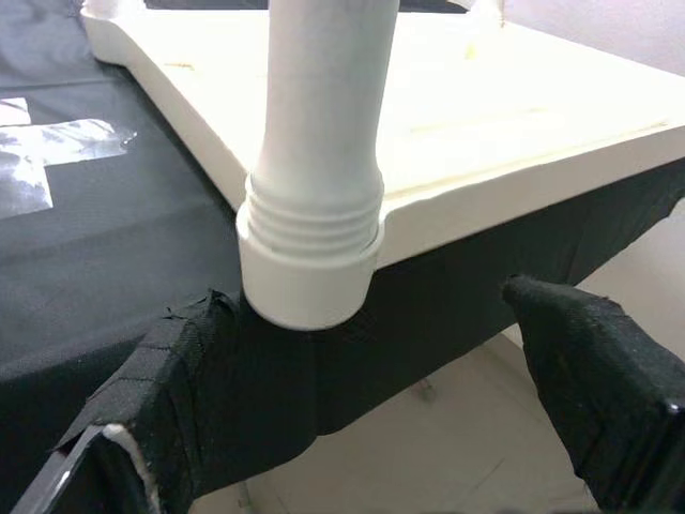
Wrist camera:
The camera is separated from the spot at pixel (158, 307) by 15 centimeters.
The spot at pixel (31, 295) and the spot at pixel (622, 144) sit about 29 centimeters from each other.
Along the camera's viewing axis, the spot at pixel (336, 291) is 13 centimeters out.
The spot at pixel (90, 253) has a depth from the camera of 17 centimeters.
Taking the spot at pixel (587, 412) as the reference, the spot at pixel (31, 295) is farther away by 8 centimeters.
